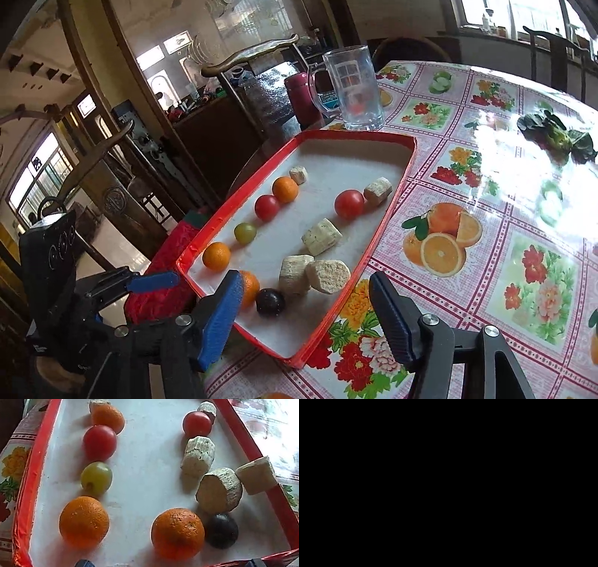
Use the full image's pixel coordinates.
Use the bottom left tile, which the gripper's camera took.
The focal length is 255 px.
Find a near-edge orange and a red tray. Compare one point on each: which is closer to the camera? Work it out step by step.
Near-edge orange: at (177, 533), depth ≈ 16.0 cm
Red tray: at (35, 456), depth ≈ 18.8 cm
Depths: 16.0 < 18.8
Closer: near-edge orange
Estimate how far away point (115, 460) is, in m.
0.23
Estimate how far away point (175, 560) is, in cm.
16.7
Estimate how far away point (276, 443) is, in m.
0.31
